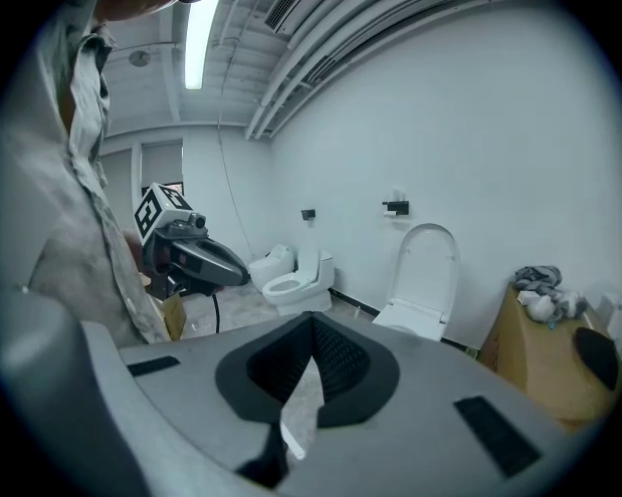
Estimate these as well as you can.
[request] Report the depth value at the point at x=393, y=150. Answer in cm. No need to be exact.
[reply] Around 95 cm
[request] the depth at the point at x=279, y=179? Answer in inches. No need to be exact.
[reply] Around 98 in
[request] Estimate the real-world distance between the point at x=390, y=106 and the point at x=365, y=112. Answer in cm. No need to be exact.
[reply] Around 25 cm
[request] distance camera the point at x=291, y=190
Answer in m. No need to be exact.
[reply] Around 2.25 m
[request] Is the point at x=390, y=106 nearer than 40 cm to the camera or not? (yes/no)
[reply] No
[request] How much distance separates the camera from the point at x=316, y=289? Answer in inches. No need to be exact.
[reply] Around 60 in
